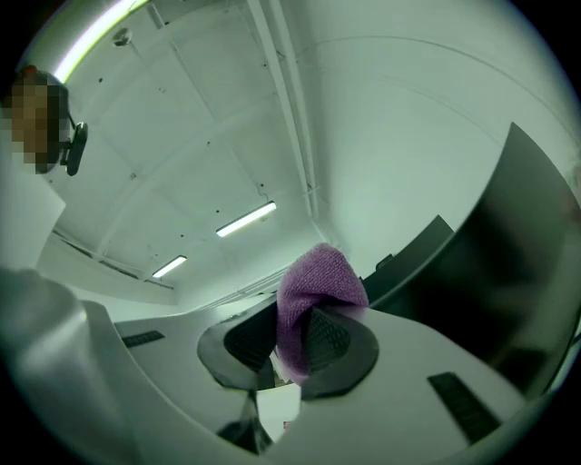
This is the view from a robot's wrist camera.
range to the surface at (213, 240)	3207 millimeters
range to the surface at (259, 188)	2696 millimeters
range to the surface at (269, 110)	1612 millimeters
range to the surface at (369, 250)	2281 millimeters
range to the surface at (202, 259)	3530 millimeters
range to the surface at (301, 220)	3753 millimeters
